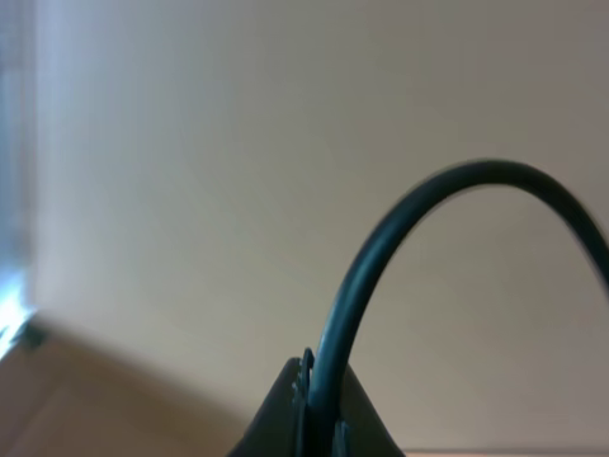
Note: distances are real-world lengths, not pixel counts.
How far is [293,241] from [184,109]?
156 mm

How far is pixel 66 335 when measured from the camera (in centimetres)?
95.7

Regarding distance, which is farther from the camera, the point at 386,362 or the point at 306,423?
the point at 386,362

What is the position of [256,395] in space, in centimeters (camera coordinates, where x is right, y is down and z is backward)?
(-8.6, 30.4, -75.4)

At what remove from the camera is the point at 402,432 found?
61.2 cm

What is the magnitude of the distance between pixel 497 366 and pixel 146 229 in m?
0.43

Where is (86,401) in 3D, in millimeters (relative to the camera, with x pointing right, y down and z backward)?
(-517, 413, -995)

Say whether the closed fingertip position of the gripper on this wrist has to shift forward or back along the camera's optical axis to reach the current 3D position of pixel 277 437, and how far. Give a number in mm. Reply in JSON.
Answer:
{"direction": "back", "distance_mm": 35}

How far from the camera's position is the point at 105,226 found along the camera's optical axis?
0.54 meters

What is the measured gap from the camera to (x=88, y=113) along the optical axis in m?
0.40

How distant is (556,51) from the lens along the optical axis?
0.653 feet

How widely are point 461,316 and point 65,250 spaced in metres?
0.57

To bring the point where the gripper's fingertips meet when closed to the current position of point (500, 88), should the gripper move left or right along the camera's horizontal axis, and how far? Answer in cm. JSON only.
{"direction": "right", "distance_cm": 10.5}

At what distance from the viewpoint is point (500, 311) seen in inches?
14.21

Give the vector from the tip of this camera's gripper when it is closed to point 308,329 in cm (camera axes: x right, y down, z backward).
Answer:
(0.3, 9.2, -42.4)

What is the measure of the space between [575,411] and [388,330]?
219mm

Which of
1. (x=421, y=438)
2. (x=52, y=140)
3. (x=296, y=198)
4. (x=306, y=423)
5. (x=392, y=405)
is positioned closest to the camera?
(x=306, y=423)

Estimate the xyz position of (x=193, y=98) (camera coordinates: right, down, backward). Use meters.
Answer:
(-0.087, -0.102, -0.326)

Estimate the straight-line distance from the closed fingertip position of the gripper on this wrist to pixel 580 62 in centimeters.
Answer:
20.6

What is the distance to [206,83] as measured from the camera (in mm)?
309

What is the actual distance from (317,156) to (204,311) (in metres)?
0.36

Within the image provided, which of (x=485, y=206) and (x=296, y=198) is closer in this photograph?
(x=485, y=206)

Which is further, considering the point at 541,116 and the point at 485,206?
the point at 485,206

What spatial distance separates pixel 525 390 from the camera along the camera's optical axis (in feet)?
1.43

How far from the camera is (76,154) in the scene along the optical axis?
0.46 m

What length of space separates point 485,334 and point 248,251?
0.26 m

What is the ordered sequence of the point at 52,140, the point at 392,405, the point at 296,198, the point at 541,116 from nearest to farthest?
1. the point at 541,116
2. the point at 296,198
3. the point at 52,140
4. the point at 392,405
